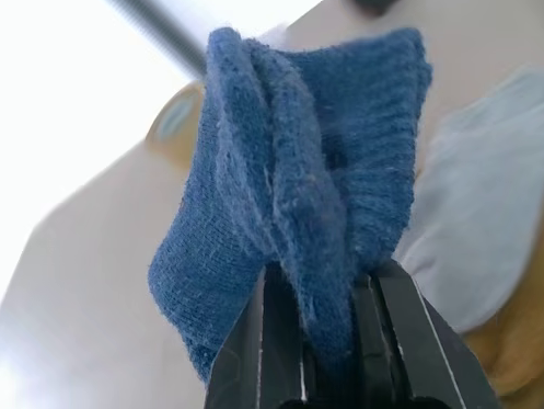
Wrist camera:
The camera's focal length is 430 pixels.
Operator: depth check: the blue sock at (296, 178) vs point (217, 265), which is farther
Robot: Point (217, 265), I'd say.
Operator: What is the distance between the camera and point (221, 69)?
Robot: I'd say 8.1 centimetres.
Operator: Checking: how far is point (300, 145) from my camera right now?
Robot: It's roughly 7.3 centimetres from the lens.
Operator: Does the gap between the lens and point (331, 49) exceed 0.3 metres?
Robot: nope
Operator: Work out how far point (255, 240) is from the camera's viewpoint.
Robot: Roughly 8.8 centimetres from the viewpoint.
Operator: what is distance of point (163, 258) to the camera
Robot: It's roughly 13.0 centimetres from the lens.
